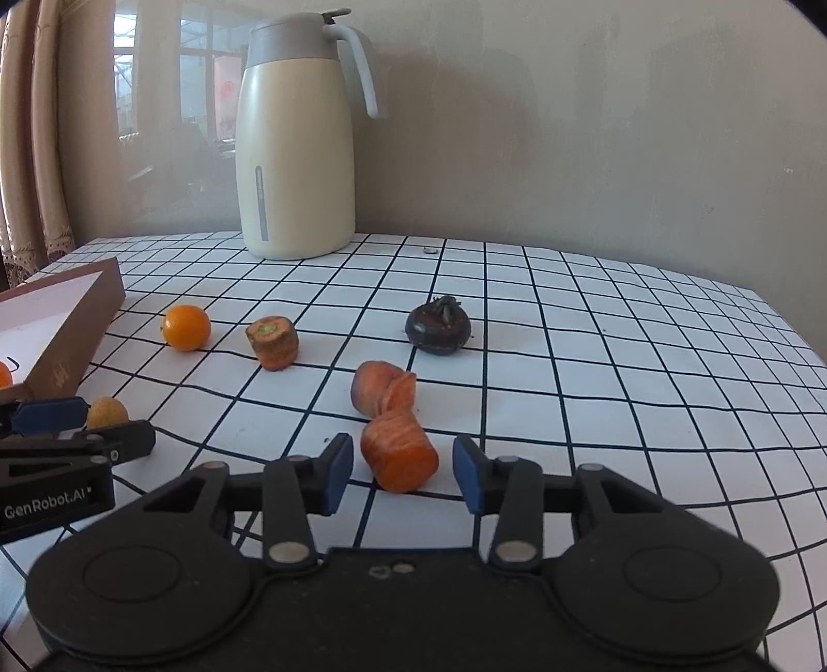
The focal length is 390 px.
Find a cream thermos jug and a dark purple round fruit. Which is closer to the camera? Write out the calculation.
Cream thermos jug: at (294, 132), depth ~ 32.5 cm
Dark purple round fruit: at (438, 327), depth ~ 24.5 cm
Comparison: 24.5 < 32.5
Closer to the camera: dark purple round fruit
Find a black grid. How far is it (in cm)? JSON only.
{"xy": [670, 379], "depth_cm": 23.5}
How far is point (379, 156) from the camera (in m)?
0.445
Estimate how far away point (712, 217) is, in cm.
38.6
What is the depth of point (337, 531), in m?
0.148
